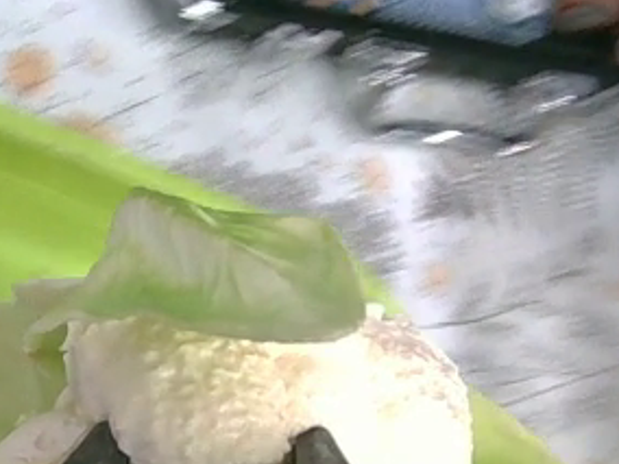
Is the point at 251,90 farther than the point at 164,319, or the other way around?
the point at 251,90

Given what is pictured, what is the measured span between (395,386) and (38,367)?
2.43 inches

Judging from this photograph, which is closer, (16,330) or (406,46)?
(16,330)

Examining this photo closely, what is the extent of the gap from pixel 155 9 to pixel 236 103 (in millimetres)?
54

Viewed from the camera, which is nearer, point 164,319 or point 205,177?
point 164,319

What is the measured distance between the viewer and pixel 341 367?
0.136 m

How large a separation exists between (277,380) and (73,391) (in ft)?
0.108

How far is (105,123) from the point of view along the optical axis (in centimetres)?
40.1

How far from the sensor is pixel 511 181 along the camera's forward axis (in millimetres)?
491

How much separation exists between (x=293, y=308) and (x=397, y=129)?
13.04 inches

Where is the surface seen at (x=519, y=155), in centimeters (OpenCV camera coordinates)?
(10.6, -3.8, 49.7)

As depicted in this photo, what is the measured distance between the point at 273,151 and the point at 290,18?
6.1 centimetres

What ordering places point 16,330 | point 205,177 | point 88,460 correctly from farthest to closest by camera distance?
point 205,177
point 16,330
point 88,460

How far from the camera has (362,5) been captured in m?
0.419

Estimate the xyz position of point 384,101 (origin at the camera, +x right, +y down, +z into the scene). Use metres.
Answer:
(0.033, -0.059, 0.444)

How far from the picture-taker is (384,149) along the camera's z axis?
0.461m

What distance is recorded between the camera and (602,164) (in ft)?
1.708

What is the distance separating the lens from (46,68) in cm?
39.4

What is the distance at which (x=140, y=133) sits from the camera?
1.336 ft

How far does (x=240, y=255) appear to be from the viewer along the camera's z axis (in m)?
0.142

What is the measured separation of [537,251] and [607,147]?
7.7cm

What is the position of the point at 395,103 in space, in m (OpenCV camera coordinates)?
(0.040, -0.061, 0.466)

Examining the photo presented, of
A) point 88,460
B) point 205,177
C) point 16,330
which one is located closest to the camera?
point 88,460
